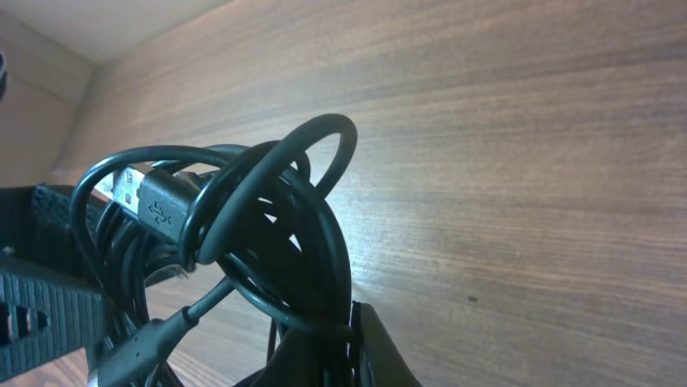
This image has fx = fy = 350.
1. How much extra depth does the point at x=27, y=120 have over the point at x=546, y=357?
20.5 in
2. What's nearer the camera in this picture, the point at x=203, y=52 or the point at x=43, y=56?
The point at x=203, y=52
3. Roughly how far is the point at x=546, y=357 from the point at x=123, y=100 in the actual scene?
30.4 in
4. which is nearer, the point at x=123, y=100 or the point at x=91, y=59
The point at x=123, y=100
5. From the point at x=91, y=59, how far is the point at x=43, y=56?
3.5 in
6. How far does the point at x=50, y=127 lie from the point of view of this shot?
29.7 in
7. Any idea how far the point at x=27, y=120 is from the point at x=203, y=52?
18.5 in
